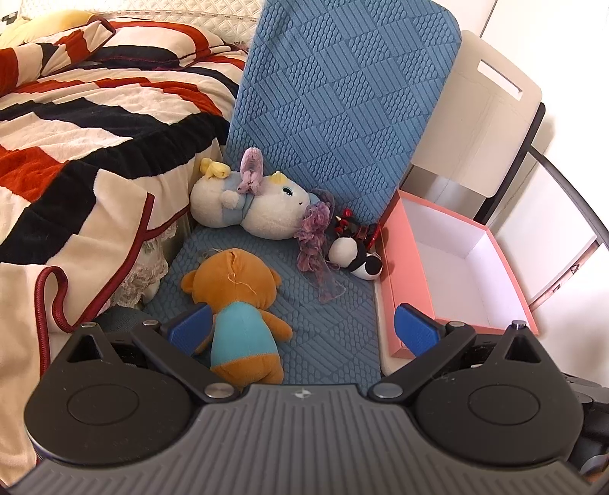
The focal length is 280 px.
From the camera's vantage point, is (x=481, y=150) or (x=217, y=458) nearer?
(x=217, y=458)

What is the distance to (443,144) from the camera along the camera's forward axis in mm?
560

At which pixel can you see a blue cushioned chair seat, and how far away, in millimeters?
(327, 324), 457 millimeters

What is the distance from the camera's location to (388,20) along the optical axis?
373 millimetres

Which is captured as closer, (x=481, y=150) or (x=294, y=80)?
(x=294, y=80)

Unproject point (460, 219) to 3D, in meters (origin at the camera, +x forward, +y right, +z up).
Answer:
(0.651, 0.393, 0.060)

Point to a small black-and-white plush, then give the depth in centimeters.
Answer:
(356, 257), 53.5 centimeters

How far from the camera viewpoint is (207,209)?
0.47 metres

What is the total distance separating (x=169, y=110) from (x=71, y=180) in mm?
277

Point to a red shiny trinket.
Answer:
[356,227]

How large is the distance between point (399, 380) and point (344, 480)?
0.03 m

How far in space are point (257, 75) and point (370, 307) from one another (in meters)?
0.47

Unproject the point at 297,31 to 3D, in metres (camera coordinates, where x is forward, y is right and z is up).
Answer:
(0.401, -0.015, 0.369)

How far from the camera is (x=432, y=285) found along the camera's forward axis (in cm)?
60.4

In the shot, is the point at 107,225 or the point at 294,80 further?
the point at 294,80

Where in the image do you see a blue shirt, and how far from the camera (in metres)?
(238,305), 0.353 metres

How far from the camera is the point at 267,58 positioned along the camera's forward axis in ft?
1.42

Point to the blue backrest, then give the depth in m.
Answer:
(335,103), 0.481 m

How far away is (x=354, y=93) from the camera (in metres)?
0.47

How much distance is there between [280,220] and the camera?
490 mm

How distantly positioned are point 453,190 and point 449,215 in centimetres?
50.6

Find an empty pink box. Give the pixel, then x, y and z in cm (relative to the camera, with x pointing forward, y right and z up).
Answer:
(457,267), at (68.0, 40.0, -6.4)

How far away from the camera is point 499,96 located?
0.48m
